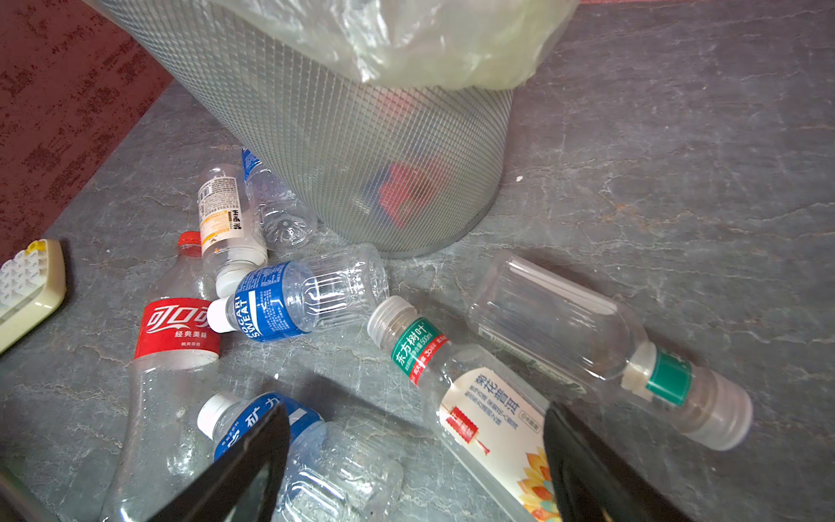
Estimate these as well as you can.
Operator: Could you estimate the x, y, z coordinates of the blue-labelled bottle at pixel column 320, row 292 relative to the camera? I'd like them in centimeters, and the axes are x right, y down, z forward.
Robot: (-7.4, 2.9, 23.4)
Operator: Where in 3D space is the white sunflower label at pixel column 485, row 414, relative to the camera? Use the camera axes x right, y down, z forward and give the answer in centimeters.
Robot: (4.3, 8.9, 17.3)
